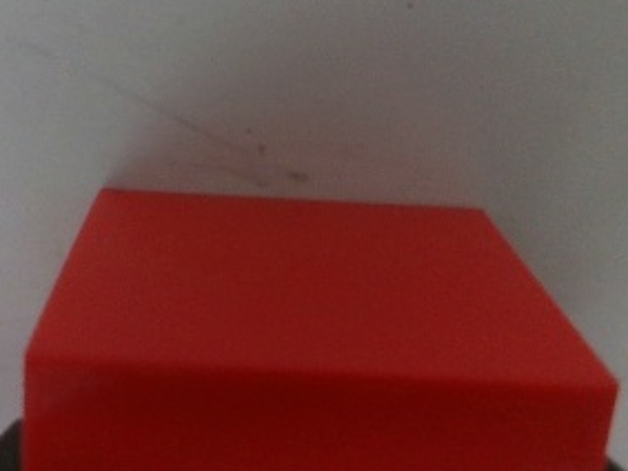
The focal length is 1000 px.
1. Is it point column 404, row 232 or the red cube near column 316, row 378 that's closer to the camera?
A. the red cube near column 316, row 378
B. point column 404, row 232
A.
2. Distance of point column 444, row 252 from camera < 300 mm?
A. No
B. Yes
B.
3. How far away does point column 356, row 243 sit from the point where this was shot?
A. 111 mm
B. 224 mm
A.
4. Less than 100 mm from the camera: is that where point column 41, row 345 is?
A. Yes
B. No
A.
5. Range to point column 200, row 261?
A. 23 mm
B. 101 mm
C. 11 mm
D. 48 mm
B.
